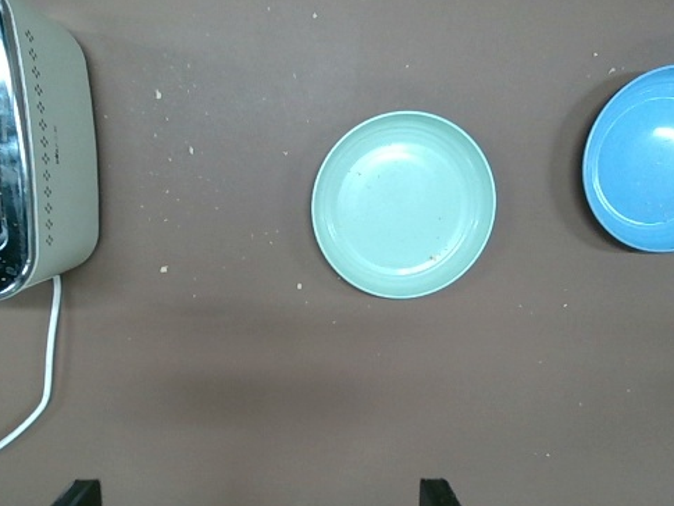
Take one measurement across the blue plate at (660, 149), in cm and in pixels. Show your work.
Physical span ≈ 19.5 cm
Edge pixels: (660, 68), (660, 250)
Apparent span = 250 - 68 = 182 px
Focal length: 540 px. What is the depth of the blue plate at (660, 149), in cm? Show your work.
Distance = focal length · physical span / apparent span = 540 · 19.5 / 182 = 57.9 cm
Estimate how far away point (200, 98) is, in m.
0.565
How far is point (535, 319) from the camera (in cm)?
63.1
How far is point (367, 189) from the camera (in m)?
0.586
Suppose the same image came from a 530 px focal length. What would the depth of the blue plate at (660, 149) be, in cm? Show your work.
Distance = focal length · physical span / apparent span = 530 · 19.5 / 182 = 56.8 cm
